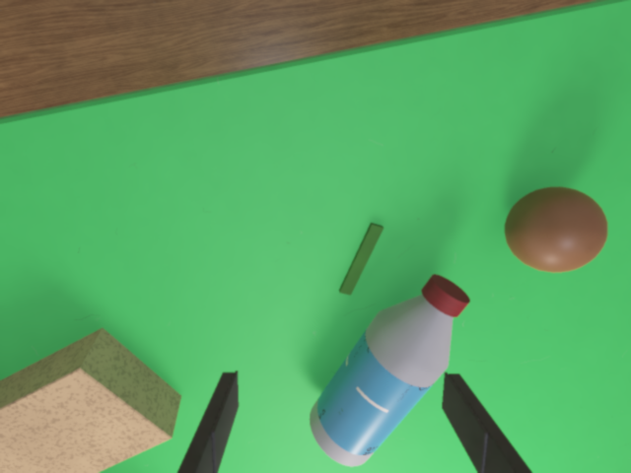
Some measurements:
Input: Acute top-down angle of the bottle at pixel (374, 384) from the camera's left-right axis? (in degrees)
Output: 63°.
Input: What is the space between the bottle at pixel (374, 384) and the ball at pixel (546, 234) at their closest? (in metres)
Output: 0.041 meters.
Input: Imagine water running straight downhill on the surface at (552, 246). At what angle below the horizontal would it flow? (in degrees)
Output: 38°.
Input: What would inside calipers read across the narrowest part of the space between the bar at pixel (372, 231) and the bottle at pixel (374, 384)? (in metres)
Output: 0.024 meters.
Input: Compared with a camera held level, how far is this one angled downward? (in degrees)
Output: 61°.
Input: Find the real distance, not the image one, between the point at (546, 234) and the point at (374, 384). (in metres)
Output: 0.149 meters.
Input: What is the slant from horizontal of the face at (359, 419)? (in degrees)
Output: 33°.
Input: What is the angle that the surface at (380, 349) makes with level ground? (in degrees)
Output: 67°.
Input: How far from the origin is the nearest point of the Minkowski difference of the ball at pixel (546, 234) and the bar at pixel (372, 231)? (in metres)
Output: 0.082 meters.
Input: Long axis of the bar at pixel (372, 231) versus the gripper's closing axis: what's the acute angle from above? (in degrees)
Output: 71°.
